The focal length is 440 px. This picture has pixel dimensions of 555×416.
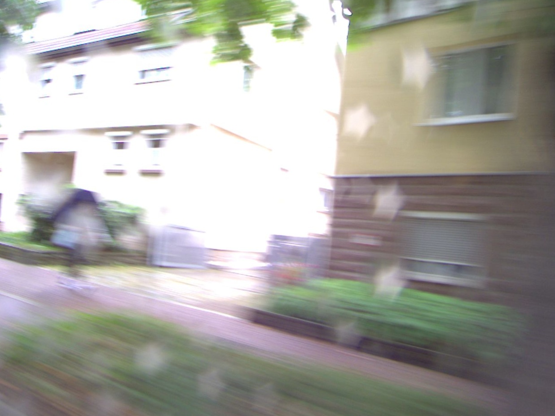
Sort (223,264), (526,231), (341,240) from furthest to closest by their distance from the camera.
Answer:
(223,264) > (341,240) > (526,231)

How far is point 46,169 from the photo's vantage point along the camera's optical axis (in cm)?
1749

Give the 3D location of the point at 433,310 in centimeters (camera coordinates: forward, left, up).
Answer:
(617, -217, -138)

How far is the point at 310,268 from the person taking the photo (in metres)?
8.99

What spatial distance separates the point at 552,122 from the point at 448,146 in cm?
599

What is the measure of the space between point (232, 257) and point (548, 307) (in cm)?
1303

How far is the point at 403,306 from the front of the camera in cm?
620

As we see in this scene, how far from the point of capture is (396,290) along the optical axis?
275 inches

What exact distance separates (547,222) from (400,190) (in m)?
6.24

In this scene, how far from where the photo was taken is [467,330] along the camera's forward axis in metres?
5.58

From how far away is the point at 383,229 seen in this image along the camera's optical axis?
8.36 m

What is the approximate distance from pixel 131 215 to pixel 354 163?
6040 millimetres

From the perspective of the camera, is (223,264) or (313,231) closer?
(223,264)

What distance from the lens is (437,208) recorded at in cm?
783

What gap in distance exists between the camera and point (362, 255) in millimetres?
8541

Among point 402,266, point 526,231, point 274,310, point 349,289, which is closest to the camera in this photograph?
point 526,231

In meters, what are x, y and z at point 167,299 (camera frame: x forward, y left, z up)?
(7.86, 1.99, -1.59)

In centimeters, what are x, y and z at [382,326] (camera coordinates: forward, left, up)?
(592, -141, -153)

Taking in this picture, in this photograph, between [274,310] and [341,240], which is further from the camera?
[341,240]

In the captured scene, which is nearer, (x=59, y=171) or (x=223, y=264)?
(x=223, y=264)

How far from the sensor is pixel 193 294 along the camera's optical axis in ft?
28.6

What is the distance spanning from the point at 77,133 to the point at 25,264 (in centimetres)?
710

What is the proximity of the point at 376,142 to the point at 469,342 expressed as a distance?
4.30 metres
